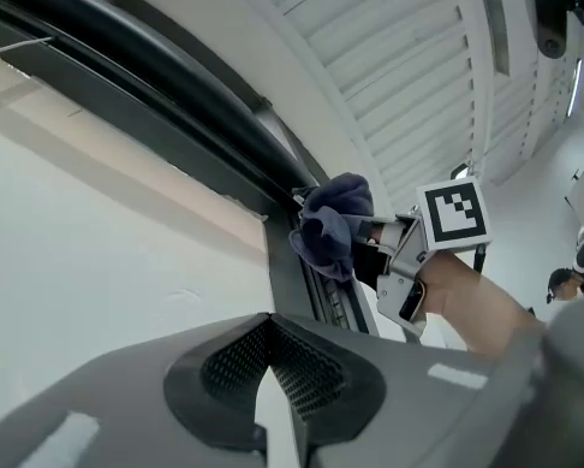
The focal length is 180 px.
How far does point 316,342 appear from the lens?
74 millimetres

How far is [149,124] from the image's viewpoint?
0.133 metres

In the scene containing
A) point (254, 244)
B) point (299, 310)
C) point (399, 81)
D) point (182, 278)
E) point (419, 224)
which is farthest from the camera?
point (399, 81)

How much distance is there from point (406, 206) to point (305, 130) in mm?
2142

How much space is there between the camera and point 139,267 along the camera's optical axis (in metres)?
0.116

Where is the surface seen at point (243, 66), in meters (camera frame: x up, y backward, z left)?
(0.850, -0.697, 0.219)

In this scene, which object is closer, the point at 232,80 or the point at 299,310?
the point at 299,310

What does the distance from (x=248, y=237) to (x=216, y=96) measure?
0.188 metres

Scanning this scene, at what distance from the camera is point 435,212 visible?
154 mm

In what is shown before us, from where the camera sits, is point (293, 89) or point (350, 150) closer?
point (293, 89)

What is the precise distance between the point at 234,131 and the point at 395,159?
208.1 cm

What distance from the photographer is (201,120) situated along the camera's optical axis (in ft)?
0.506

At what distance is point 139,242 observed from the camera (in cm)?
12.5

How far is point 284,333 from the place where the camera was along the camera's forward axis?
9.0 cm

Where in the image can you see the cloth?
(332,230)

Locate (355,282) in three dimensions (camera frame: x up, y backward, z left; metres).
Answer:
(-0.062, -0.232, -0.083)

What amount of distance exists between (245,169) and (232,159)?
21mm

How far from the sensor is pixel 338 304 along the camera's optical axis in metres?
0.214
